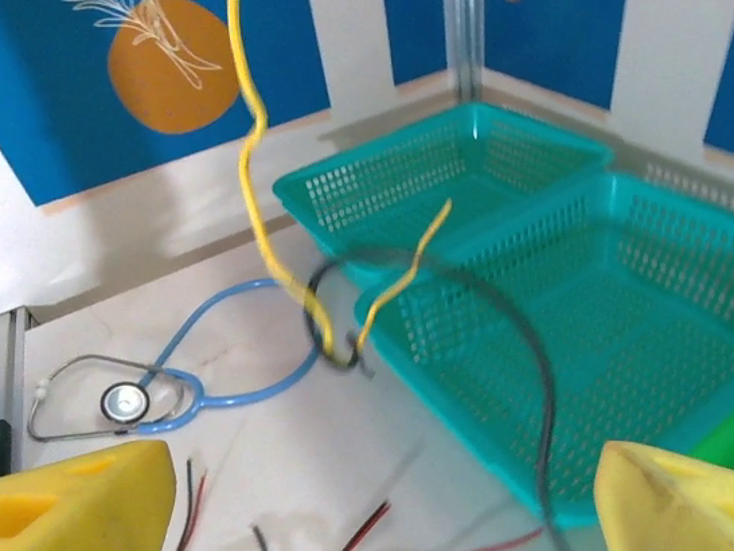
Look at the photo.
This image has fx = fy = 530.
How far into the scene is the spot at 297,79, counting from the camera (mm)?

740 mm.

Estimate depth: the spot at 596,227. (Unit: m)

0.588 m.

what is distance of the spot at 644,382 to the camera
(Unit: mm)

475 mm.

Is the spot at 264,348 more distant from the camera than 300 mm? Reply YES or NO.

YES.

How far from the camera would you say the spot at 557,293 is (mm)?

579 mm.

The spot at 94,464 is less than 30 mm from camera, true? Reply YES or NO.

NO.

